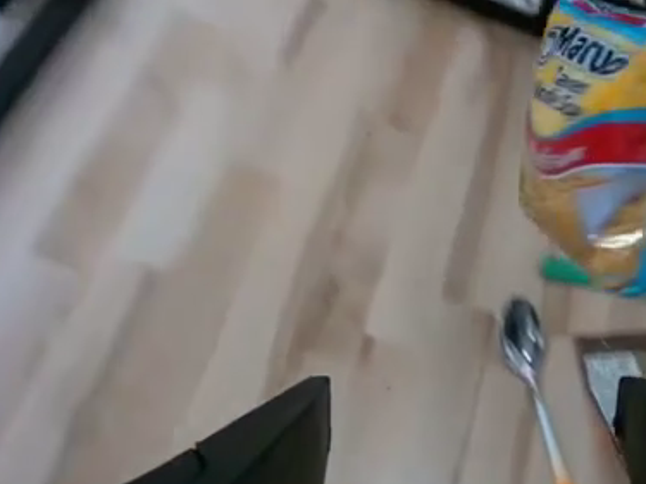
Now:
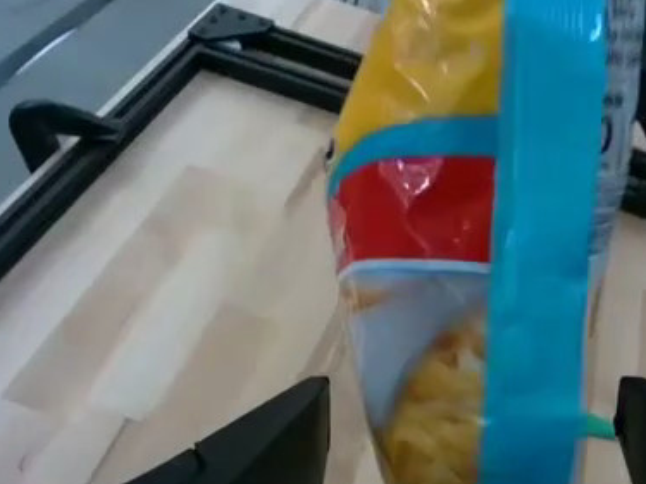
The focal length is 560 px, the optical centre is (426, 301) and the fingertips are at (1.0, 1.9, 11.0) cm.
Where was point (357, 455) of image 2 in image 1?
[370, 297]
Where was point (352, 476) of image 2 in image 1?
[363, 317]
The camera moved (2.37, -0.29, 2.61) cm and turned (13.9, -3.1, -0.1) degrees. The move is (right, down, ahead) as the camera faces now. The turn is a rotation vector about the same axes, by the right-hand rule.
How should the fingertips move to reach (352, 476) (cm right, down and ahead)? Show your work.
In image 1: (363, 317)
Lens distortion: small
Corrected for the turn = (363, 317) rotated by (-13.9, 3.1, 0.1) degrees = (392, 456)
Parallax in x = 392 - 352 = 40 px
Pixels from centre = 392 - 426 = -34 px
Depth = (focal length · move right - pixels from centre · move ahead) / parallax = (560 · 2.37 - (-34) · 2.61) / 40 = (1327.2 - (-88.74)) / 40 = 1415.94 / 40 = 35.4 cm
Right of the camera = (x - centre x) · depth / focal length = (352 - 426) · 35.4 / 560 = -4.7 cm
Down from the camera = (y - centre y) · depth / focal length = (476 - 301) · 35.4 / 560 = 11.1 cm
From the fingertips = (right, down, depth) - fingertips = (-4.7, 11.1, 35.4) - (1.0, 1.9, 11.0) = (-5.7, 9.2, 24.4) cm
Between the fingers? no
